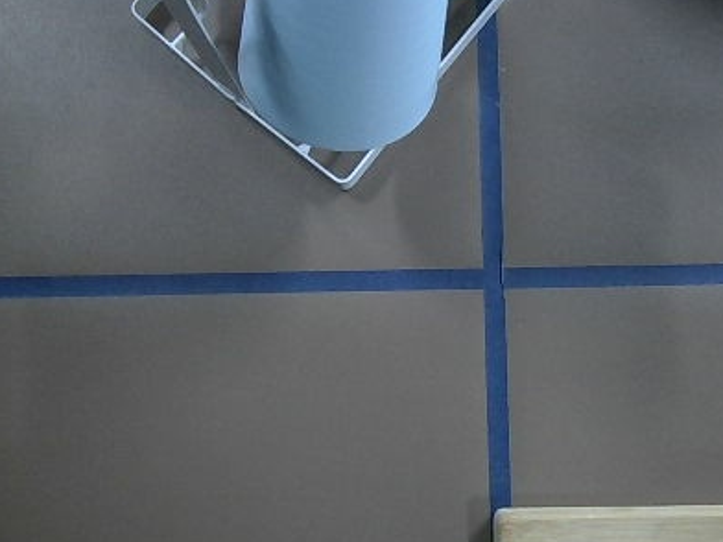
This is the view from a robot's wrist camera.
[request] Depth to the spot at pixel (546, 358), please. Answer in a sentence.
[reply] The spot at pixel (546, 358) is at a depth of 39.3 cm.
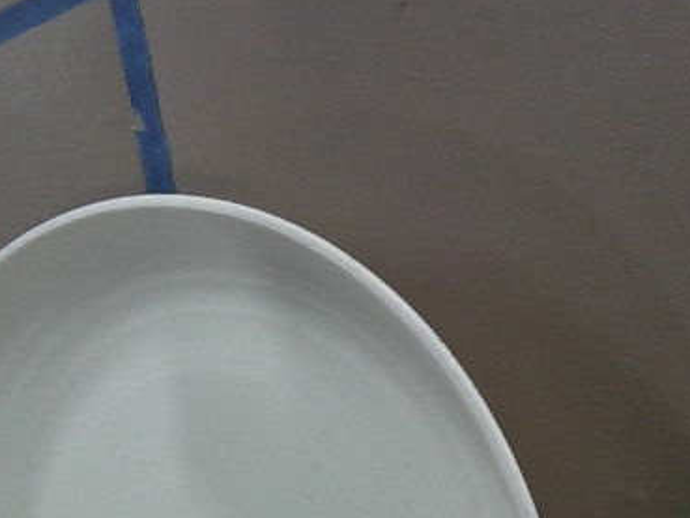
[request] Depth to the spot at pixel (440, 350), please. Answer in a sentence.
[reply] The spot at pixel (440, 350) is at a depth of 17.2 cm.
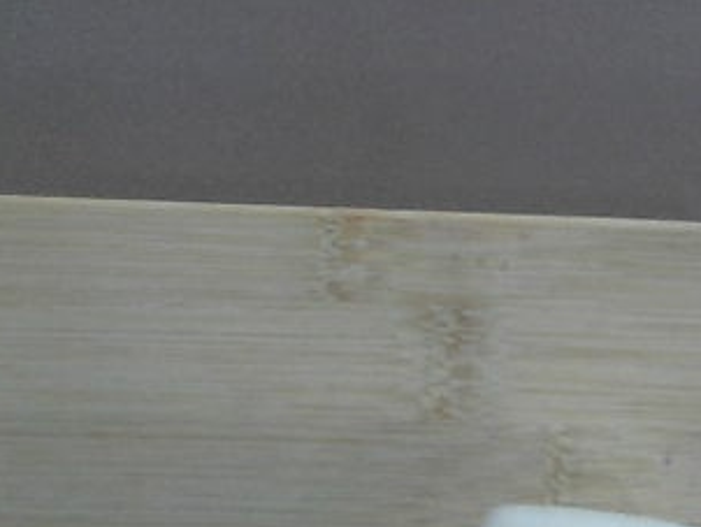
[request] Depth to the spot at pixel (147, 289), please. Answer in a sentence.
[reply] The spot at pixel (147, 289) is at a depth of 18.3 cm.
